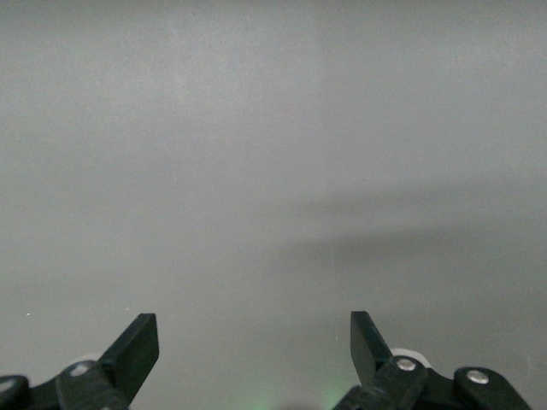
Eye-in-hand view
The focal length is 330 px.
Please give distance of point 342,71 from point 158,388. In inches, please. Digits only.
26.0

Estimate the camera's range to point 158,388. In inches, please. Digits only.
25.1

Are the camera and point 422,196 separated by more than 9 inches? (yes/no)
Yes

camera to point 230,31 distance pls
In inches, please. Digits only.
19.1

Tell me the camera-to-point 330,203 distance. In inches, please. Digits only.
21.4

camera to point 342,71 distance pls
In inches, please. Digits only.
19.5

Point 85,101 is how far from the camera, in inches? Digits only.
20.2

